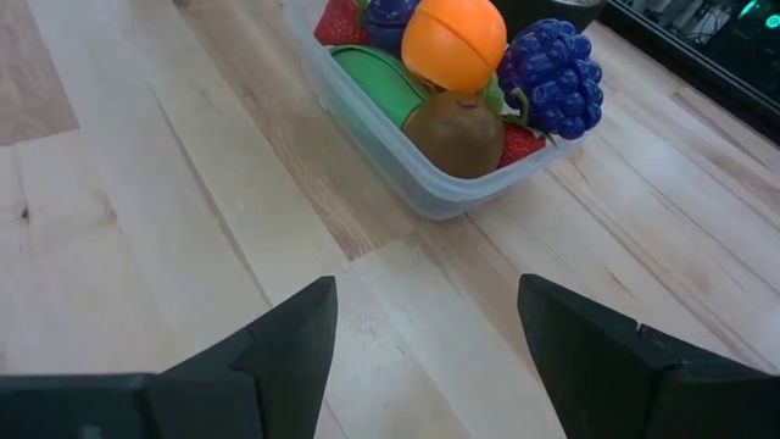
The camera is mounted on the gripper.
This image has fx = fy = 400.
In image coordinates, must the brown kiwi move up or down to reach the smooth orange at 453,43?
Up.

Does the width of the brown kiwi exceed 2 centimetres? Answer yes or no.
Yes.

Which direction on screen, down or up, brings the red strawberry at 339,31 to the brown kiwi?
Down.

